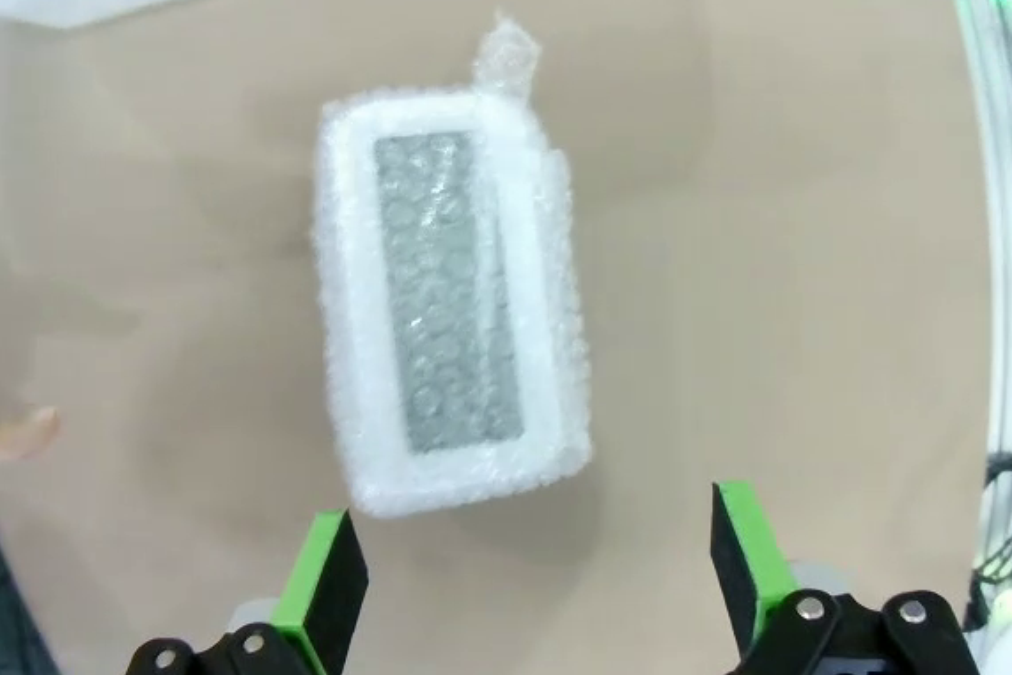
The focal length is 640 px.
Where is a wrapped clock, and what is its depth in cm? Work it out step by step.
Pixel: (452, 312)
Edge pixels: (427, 90), (470, 501)
Size in the image = sqrt((470 - 427)**2 + (501 - 90)**2) = 413 px
Real size ~ 14.4 cm
Depth = focal length * real size / size in the image = 640 * 14.4 / 413 = 22.3 cm
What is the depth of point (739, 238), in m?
0.289
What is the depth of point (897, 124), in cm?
29.1
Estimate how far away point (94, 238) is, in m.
0.248
